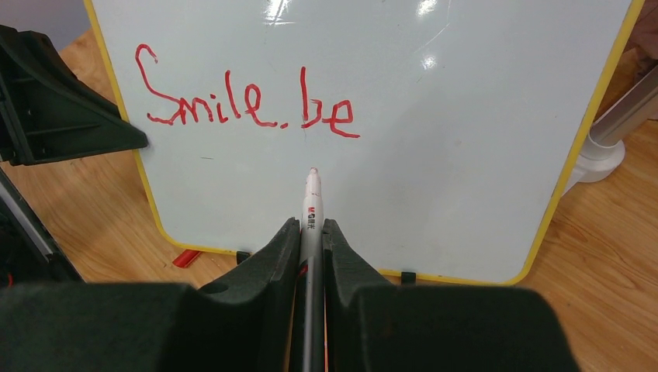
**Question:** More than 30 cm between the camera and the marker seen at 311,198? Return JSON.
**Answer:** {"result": false}

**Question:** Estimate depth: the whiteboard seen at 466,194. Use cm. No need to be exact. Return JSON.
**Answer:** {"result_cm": 26}

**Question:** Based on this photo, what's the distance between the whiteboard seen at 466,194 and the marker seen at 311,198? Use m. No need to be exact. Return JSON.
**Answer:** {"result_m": 0.15}

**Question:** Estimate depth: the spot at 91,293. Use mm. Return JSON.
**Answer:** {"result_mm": 34}

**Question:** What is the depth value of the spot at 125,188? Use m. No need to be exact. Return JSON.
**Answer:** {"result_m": 0.42}

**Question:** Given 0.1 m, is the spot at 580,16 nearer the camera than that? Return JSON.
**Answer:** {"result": false}

